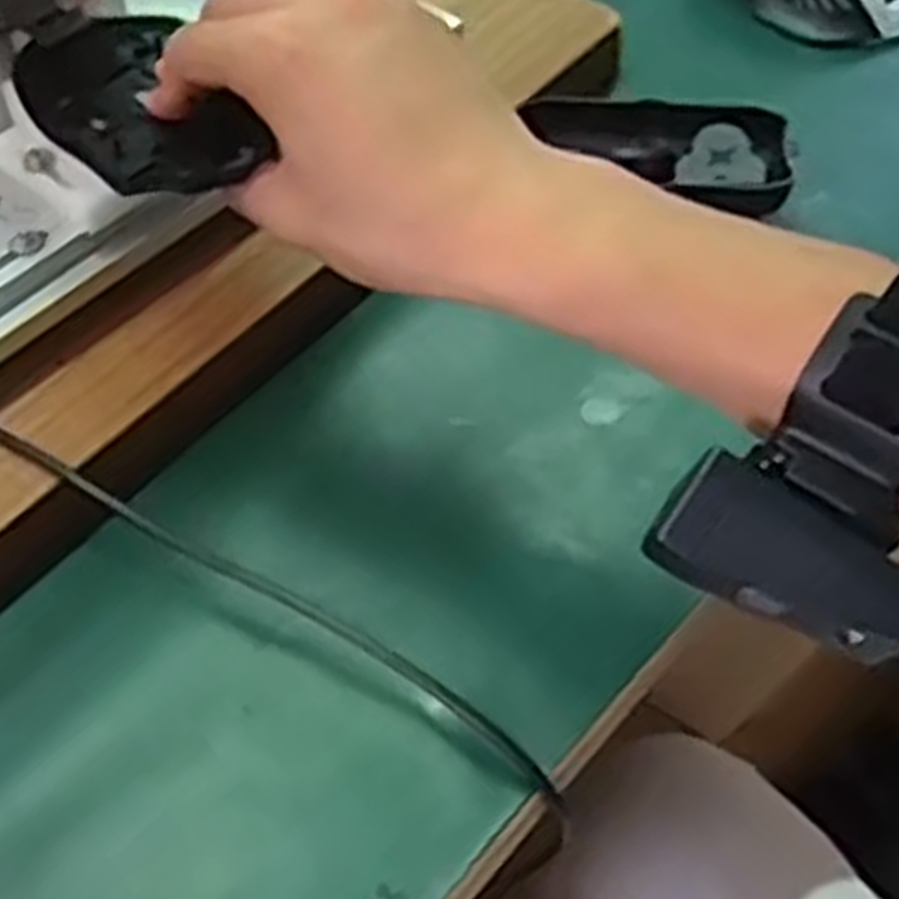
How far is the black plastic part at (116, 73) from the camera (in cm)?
46.3
